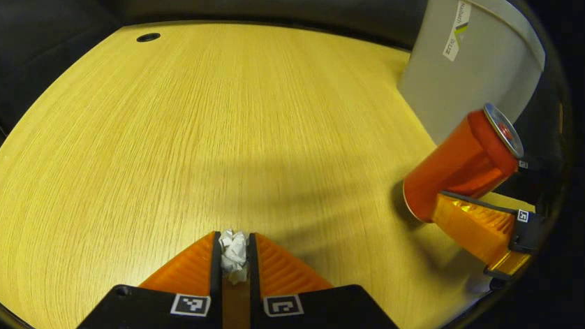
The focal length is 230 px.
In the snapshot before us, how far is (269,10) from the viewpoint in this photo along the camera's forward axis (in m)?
0.366

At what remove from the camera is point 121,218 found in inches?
5.18

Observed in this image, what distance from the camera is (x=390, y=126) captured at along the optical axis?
0.272 metres

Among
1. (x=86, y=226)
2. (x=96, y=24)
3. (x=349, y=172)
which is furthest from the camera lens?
(x=96, y=24)

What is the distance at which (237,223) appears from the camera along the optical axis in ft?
0.522

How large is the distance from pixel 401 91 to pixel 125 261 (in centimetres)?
43.2

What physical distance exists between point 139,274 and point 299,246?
0.395 ft

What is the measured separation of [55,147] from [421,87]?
488 millimetres

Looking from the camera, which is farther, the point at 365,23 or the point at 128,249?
the point at 365,23

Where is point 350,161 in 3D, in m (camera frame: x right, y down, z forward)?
(0.058, -0.002, 0.220)

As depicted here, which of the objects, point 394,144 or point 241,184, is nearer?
point 241,184

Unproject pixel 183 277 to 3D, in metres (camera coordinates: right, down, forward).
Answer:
(-0.044, 0.059, 0.079)

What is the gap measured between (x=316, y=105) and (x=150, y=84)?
212 mm

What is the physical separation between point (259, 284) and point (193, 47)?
379mm

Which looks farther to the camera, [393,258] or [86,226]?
[393,258]

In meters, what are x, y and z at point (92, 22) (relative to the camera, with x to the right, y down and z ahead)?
(-0.419, -0.358, 0.239)

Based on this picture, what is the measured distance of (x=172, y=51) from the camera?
27.7 centimetres

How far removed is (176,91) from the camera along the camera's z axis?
0.224 m

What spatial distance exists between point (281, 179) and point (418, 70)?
0.934 ft

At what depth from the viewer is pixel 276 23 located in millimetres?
413

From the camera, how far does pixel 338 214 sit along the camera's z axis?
0.183m

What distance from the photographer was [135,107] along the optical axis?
19.5cm

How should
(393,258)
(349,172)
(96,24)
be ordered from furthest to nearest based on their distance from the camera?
(96,24), (349,172), (393,258)
